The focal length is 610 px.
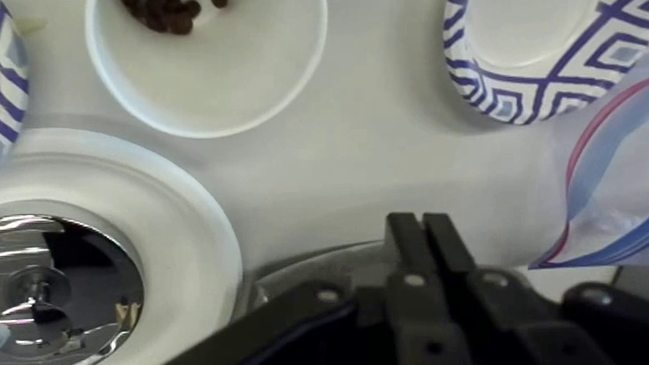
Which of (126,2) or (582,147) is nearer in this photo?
(126,2)

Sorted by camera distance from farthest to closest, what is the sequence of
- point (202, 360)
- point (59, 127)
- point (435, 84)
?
point (435, 84)
point (59, 127)
point (202, 360)

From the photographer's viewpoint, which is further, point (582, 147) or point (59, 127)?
point (582, 147)

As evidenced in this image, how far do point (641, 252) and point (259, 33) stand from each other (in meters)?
0.295

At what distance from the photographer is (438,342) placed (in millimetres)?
99

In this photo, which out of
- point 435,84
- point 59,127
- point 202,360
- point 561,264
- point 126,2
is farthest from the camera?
point 561,264

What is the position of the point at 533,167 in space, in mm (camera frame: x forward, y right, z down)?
(464, 156, -11)

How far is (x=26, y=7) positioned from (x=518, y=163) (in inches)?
13.30

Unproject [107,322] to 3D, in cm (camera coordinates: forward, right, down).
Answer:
(39.2, -14.0, 9.1)

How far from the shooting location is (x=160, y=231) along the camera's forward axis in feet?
1.265

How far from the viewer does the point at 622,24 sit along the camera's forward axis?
1.304 feet

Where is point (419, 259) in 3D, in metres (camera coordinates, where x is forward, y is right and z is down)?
(0.140, 0.022, 0.018)

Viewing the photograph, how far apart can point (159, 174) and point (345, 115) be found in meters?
0.122

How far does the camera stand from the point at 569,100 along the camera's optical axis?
1.320ft

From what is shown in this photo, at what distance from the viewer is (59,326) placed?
1.249ft

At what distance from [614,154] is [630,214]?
0.430 feet

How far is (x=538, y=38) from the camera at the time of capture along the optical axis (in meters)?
0.407

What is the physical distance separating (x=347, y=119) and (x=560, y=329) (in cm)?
29.8

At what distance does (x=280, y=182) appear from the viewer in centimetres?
40.1

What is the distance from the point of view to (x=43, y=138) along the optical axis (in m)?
0.316

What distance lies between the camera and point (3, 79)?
0.278 m

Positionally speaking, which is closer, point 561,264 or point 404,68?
point 404,68

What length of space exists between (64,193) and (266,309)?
0.278 meters
